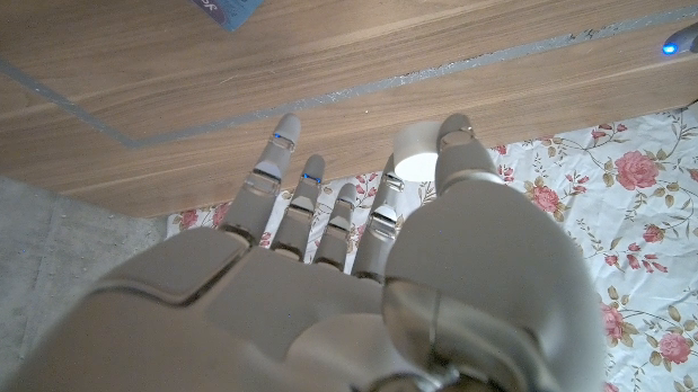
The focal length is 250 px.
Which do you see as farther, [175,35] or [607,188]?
[607,188]

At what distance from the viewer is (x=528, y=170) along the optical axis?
0.576 meters

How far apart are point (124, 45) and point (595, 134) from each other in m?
0.857

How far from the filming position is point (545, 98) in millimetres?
450

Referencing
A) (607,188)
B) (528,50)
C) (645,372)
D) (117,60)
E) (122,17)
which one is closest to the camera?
(122,17)

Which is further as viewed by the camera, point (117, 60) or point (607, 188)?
point (607, 188)

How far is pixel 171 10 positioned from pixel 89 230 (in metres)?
0.498

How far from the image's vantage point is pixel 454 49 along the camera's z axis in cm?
32.5

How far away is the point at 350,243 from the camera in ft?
1.847

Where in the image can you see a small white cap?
(413, 147)

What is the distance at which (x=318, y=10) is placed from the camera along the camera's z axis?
0.851 feet

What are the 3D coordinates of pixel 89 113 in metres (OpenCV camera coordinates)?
(-0.325, -0.095, 0.319)

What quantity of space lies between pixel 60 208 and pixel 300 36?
21.47 inches

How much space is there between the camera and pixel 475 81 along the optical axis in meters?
0.384

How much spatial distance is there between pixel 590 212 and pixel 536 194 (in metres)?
0.109

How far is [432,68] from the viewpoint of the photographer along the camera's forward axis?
0.348 metres

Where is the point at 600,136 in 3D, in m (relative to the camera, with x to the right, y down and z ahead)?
(0.577, -0.124, 0.580)

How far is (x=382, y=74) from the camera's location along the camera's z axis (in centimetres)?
34.4
